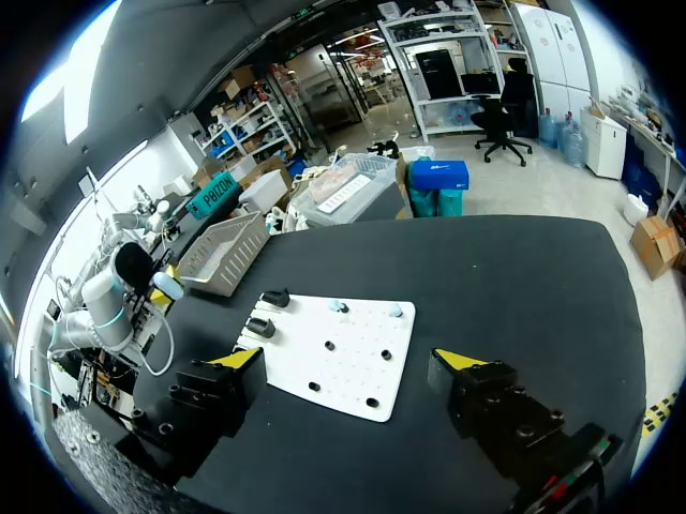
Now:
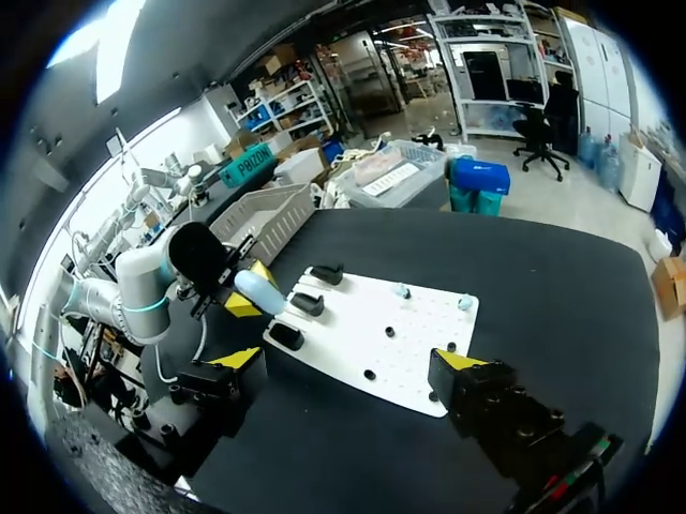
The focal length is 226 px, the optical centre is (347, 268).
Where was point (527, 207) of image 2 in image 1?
[492, 197]
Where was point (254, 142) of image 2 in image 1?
[220, 170]
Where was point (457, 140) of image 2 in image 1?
[417, 142]
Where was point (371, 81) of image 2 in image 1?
[329, 95]
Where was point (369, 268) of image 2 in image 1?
[314, 287]
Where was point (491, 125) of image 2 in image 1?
[450, 122]
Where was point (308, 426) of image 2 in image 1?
[271, 437]
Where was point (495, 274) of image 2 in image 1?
[433, 277]
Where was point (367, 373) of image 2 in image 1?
[311, 385]
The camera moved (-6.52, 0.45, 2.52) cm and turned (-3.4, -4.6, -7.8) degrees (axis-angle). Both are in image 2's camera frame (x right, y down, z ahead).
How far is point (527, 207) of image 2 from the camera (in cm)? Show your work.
Same point in image 1: (492, 197)
Lens distortion: too large to triangulate
Depth ~ 125.9 cm
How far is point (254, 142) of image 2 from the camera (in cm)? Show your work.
Same point in image 1: (220, 170)
Lens distortion: too large to triangulate
Depth ~ 291.9 cm
